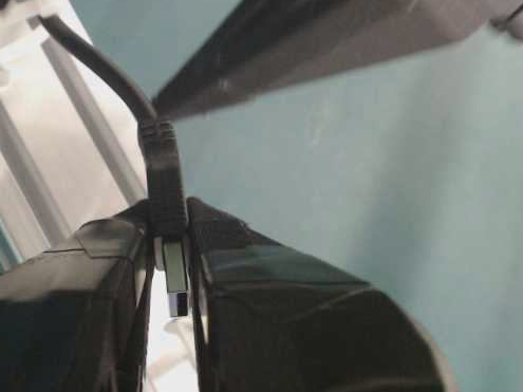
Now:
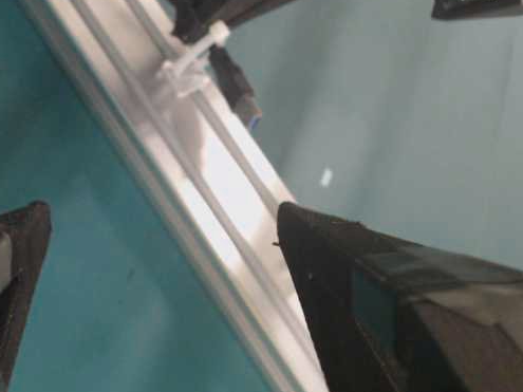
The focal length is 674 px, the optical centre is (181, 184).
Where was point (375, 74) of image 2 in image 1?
[495, 262]
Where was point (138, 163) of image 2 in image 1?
out of view
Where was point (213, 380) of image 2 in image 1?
out of view
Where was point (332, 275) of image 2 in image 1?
on the gripper
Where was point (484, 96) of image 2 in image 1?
out of view
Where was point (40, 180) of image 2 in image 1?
out of view
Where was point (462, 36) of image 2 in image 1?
out of view
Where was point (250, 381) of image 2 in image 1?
out of view
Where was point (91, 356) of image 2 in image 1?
out of view
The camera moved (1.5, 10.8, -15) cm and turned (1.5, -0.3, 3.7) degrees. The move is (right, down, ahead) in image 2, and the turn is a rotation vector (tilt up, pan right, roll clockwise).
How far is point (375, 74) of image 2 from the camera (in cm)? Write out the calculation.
Same point in image 1: (495, 262)
Lens distortion: small
Without the rotation = (495, 262) rotated by (-1.5, 0.3, -3.7) degrees = (505, 259)
Parallax in y = 259 − 74 = 185 px
Pixels from centre = 259 − 184 = 75 px
Depth = (focal length × move down − pixels from centre × move ahead) ÷ parallax = (674 × 10.8 − 75 × (-15)) ÷ 185 = (7279.2 − (-1125)) ÷ 185 = 8404.2 ÷ 185 = 45.4 cm
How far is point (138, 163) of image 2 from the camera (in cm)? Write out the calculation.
Same point in image 1: out of view, so can't triangulate
Depth by eye ≈ 34.7 cm
